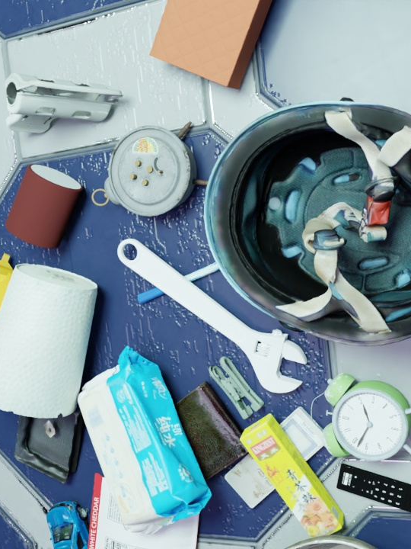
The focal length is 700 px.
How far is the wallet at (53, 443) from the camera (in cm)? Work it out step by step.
Edges: (64, 416), (64, 483)
Real size ≈ 8.9 cm
Apparent size = 483 − 416 = 67 px
Distance = focal length × real size / apparent size = 700 × 8.9 / 67 = 93.0 cm
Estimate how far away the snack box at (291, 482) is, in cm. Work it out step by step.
Edges: (253, 423), (334, 533)
Real size ≈ 15.6 cm
Apparent size = √((334 − 253)² + (533 − 423)²) = 137 px
Distance = focal length × real size / apparent size = 700 × 15.6 / 137 = 79.7 cm
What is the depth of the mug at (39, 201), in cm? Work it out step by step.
Edges: (57, 170), (26, 242)
Real size ≈ 10.1 cm
Apparent size = √((57 − 26)² + (242 − 170)²) = 78 px
Distance = focal length × real size / apparent size = 700 × 10.1 / 78 = 90.6 cm
